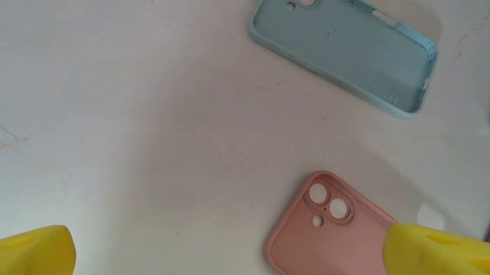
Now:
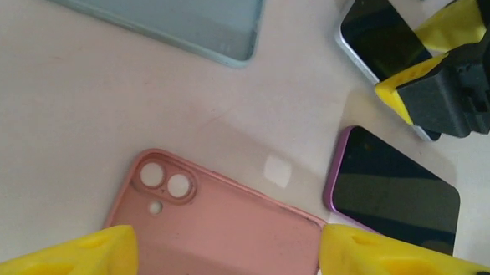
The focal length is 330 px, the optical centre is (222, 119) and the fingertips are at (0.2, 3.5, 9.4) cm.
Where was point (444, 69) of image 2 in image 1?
out of view
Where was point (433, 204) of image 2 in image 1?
out of view
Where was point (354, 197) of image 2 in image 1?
out of view
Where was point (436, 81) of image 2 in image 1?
out of view
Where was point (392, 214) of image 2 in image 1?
out of view
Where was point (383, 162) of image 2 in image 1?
out of view
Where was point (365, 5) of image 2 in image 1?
out of view
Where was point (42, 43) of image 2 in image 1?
[254, 77]
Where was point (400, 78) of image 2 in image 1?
out of view
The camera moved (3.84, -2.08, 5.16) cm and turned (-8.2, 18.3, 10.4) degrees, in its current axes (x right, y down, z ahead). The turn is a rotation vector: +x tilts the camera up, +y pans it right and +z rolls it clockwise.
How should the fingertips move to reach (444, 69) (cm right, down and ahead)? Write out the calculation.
Match in image 1: out of view, so can't triangulate
Estimated depth: about 20.6 cm
Right of the camera = (x - centre x) * depth / focal length = (444 - 222) * 20.6 / 330 = 13.9 cm
Down from the camera = (y - centre y) * depth / focal length = (69 - 119) * 20.6 / 330 = -3.1 cm
From the fingertips = (right, down, depth) - fingertips = (13.9, -3.1, 20.6) - (0.2, 3.5, 9.4) = (13.7, -6.6, 11.2) cm
Between the fingers? no
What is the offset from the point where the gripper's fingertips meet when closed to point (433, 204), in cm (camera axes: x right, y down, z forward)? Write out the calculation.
Match in image 1: out of view, so can't triangulate
Estimated depth: about 28.1 cm
Right of the camera: about 18.2 cm
Down from the camera: about 7.4 cm
From the fingertips = (right, down, depth) - fingertips = (18.2, 7.4, 28.1) - (0.2, 3.5, 9.4) = (18.0, 3.9, 18.7) cm
Between the fingers? no
